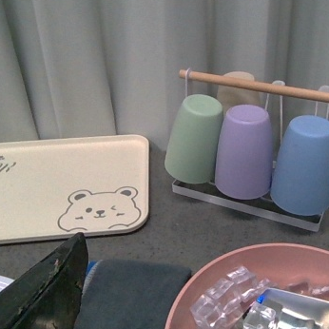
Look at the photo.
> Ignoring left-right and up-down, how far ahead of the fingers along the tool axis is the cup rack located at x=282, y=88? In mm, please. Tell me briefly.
403 millimeters forward.
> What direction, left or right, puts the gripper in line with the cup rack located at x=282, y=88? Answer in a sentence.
For the cup rack located at x=282, y=88, it's right.
